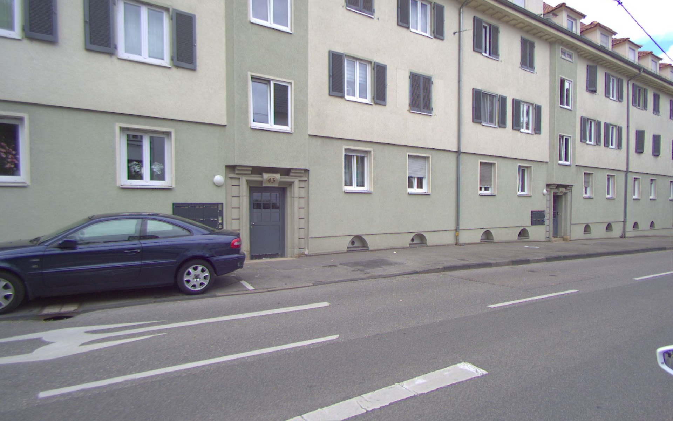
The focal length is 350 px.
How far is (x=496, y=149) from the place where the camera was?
1578cm

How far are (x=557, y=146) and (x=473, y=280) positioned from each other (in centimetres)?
1477

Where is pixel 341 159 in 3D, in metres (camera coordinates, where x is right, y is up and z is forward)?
(0.09, 1.73, 11.69)

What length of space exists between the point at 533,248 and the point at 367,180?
666 centimetres

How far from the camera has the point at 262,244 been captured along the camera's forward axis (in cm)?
1059

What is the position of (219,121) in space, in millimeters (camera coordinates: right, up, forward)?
(-3281, 2433, 9514)

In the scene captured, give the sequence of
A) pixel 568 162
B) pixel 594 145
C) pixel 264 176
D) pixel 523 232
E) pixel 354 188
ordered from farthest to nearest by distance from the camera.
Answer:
pixel 594 145 → pixel 568 162 → pixel 523 232 → pixel 354 188 → pixel 264 176

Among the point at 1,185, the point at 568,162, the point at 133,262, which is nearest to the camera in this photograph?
the point at 133,262

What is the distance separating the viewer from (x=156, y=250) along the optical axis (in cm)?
586

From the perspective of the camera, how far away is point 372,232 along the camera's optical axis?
1238 centimetres

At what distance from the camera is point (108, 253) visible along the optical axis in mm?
5532

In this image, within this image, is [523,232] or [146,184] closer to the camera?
[146,184]

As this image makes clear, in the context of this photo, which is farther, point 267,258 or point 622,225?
point 622,225

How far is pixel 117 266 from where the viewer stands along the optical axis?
556 cm

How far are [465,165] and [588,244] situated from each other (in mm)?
6697

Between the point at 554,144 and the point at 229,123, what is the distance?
16.7m

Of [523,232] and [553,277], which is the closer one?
[553,277]

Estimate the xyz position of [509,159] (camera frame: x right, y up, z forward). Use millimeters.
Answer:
(8112, 2462, 16469)

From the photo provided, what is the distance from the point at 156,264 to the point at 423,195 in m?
10.2

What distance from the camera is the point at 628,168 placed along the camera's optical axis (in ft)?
76.8

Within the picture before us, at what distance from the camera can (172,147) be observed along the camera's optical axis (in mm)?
8907

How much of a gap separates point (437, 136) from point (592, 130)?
12.9 m

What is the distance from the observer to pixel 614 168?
22.3 metres
